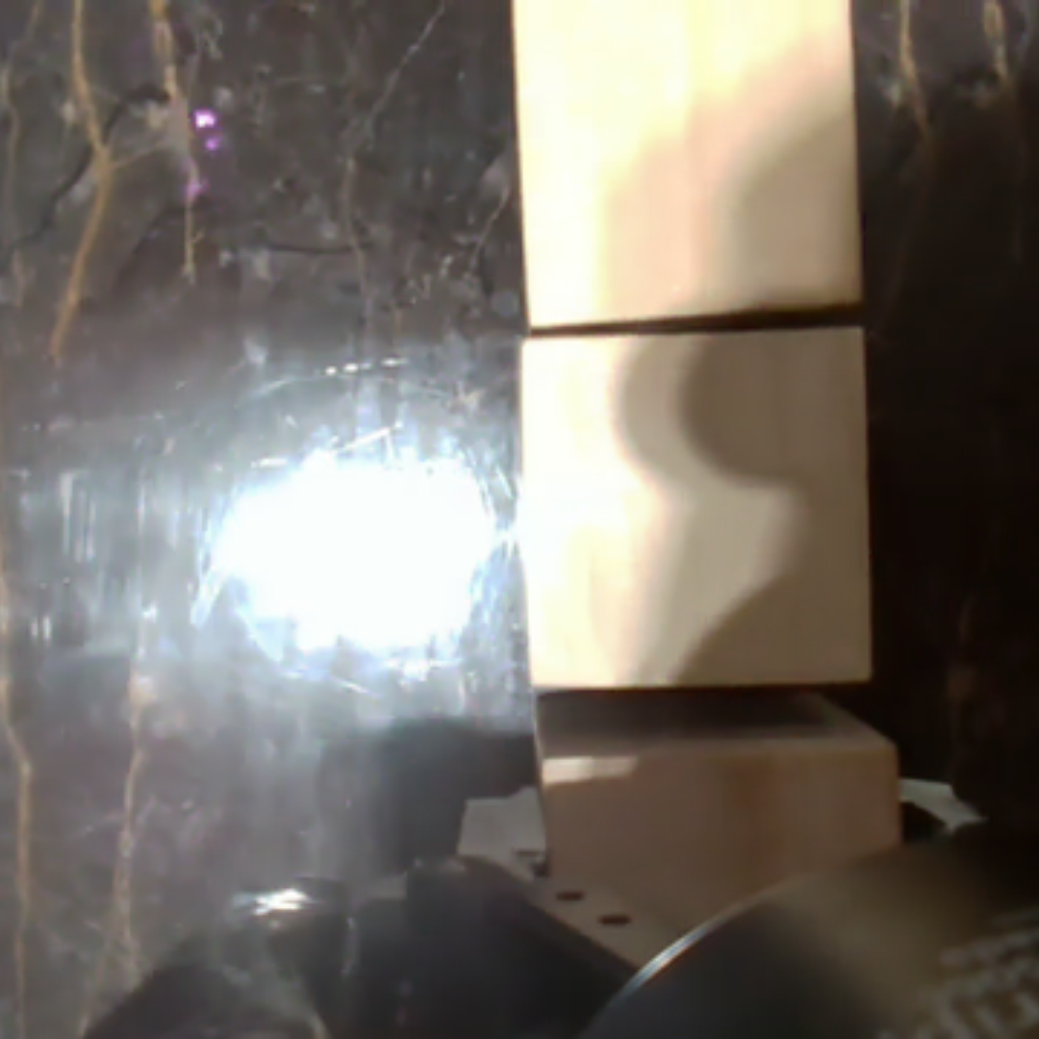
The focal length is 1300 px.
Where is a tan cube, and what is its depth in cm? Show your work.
Position in the image: (720, 795)
Edges: (544, 810), (899, 810)
Size in pixels = 899 - 544 = 355 px
Physical size ≈ 4.7 cm
Distance from the camera = focal length × physical size / size in pixels = 1300 × 4.7 / 355 = 17.2 cm
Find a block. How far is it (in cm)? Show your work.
Position in the image: (694, 518)
Edges: (688, 336), (699, 685)
Size in pixels = √((699 - 688)² + (685 - 336)²) = 349 px
Physical size ≈ 5.0 cm
Distance from the camera = focal length × physical size / size in pixels = 1300 × 5.0 / 349 = 18.6 cm
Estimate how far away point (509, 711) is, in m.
0.236
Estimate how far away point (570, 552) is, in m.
0.186
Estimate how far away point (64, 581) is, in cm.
23.8
